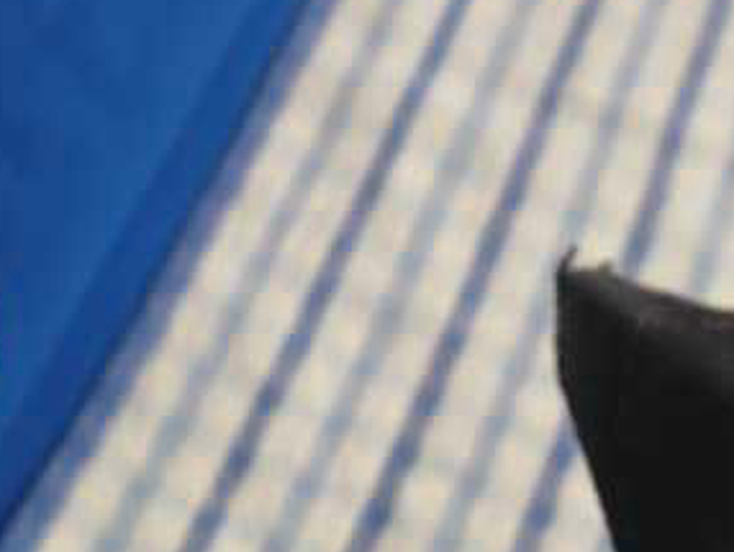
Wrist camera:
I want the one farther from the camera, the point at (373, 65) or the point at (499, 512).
The point at (373, 65).
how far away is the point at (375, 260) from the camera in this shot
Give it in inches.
~12.3 inches.
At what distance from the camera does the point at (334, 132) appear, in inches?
~12.9 inches.
